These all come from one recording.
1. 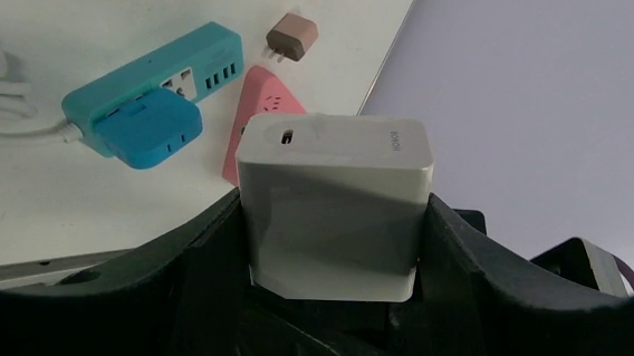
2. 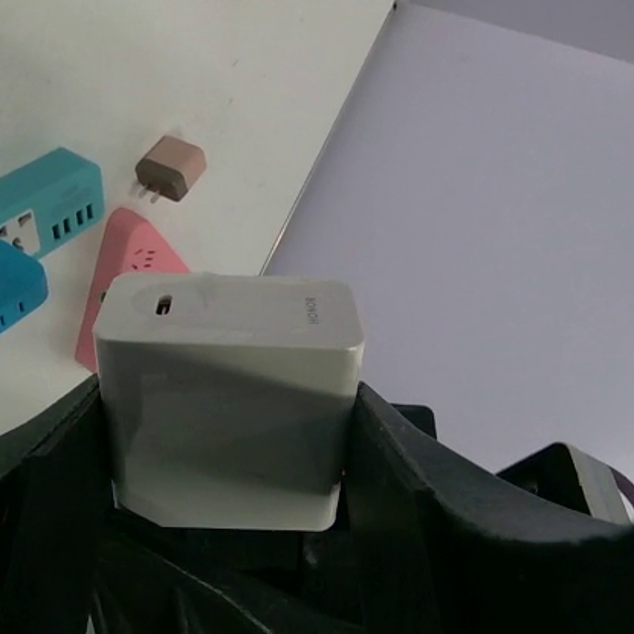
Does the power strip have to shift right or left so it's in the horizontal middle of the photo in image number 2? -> right
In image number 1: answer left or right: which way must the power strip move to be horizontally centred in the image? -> right
